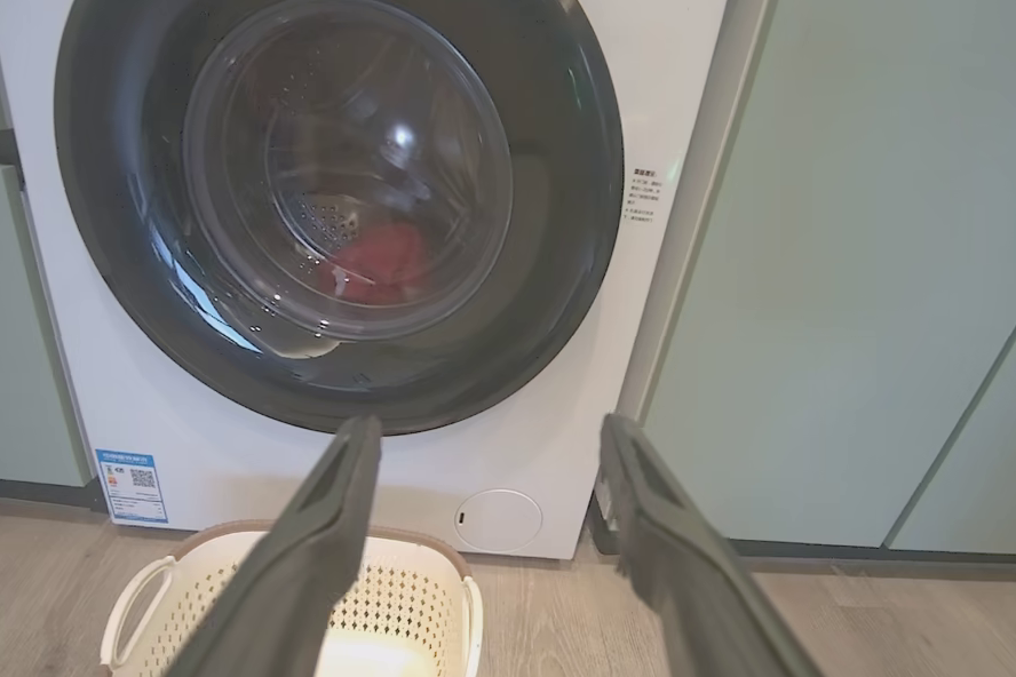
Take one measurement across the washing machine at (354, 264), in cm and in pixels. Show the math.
Physical size ≈ 61.7 cm
Opposite edges: (40, 264), (653, 264)
Apparent size = 653 - 40 = 613 px
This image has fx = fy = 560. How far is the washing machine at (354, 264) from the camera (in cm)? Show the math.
Depth = focal length · physical size / apparent size = 560 · 61.7 / 613 = 56.4 cm
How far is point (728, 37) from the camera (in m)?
0.478
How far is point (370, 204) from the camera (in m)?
0.553
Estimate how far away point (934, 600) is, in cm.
85.5
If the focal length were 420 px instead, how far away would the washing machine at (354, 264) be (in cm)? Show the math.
Depth = focal length · physical size / apparent size = 420 · 61.7 / 613 = 42.3 cm
